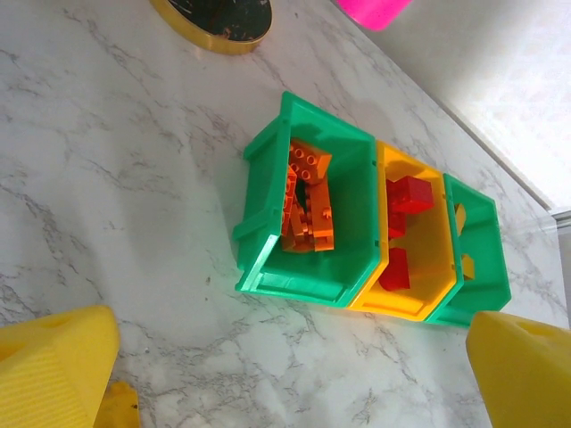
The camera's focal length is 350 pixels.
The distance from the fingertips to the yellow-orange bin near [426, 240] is 36.8 cm.
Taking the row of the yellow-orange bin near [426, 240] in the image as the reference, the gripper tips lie below it.
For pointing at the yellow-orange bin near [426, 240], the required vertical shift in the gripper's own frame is down.
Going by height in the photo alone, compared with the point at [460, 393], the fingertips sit higher.
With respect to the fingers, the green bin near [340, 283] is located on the right.
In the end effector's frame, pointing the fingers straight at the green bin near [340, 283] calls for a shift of 5.0 cm to the right and 15.2 cm down.
